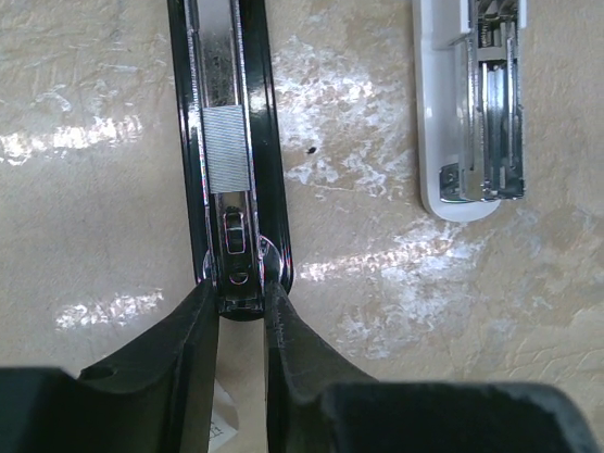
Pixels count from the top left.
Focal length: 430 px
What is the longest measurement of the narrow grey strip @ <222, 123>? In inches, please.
Estimated 1.2 inches.
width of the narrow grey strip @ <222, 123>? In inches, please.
It measures about 0.5 inches.
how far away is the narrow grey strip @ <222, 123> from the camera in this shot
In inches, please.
The camera is 5.8 inches from the narrow grey strip @ <222, 123>.
